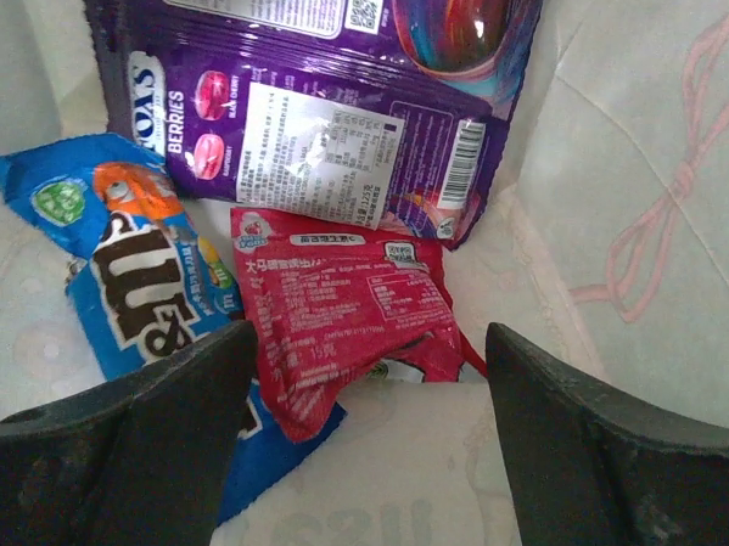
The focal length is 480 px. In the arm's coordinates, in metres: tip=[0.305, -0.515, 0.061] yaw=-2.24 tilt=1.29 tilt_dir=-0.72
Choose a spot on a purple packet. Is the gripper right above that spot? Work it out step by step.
Purple packet: pixel (261, 67)
Where the gripper would land: (373, 369)
Offset right in the image ≈ -0.053 m
Offset up in the image ≈ 0.105 m
Image right, in the arm's axes = (cos(yaw), sin(yaw)) = (cos(-2.24), sin(-2.24)) = (-0.620, -0.784)
Image up, in the arm's axes = (-sin(yaw), cos(yaw)) = (0.784, -0.620)
Move = offset right * image right + offset up * image up = -0.053 * (-0.620, -0.784) + 0.105 * (0.784, -0.620) = (0.115, -0.024) m
New position = tip + move = (0.305, -0.515) + (0.115, -0.024) = (0.420, -0.539) m
Distance to move = sqrt(0.115^2 + (-0.024)^2) = 0.117 m
Lined up (within 0.02 m)? 0.117 >= 0.02, so no
